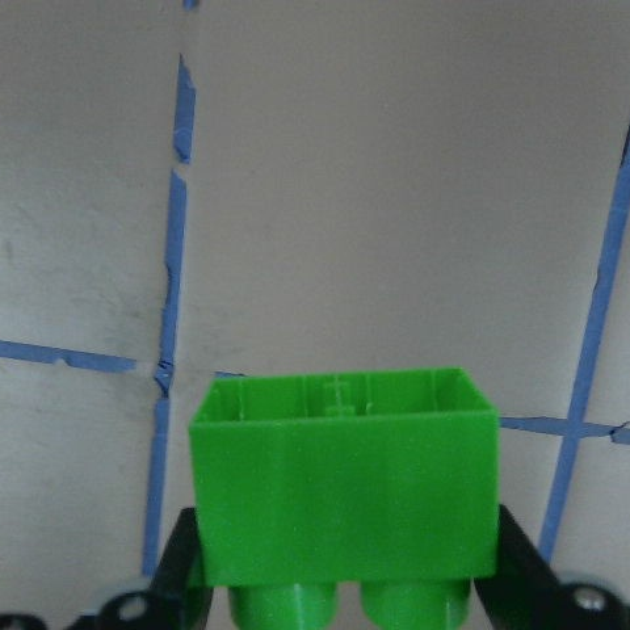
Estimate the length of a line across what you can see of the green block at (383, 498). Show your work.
Physical span ≈ 6.2 cm
Opposite edges: (196, 498), (498, 498)
Span in pixels = 498 - 196 = 302 px
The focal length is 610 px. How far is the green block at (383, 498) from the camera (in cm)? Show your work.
Distance from the camera = focal length × physical span / span in pixels = 610 × 6.2 / 302 = 12.5 cm
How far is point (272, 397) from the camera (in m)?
0.15
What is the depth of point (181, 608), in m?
0.12
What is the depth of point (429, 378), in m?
0.15
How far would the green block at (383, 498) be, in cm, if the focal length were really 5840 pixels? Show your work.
Distance from the camera = focal length × physical span / span in pixels = 5840 × 6.2 / 302 = 119.9 cm
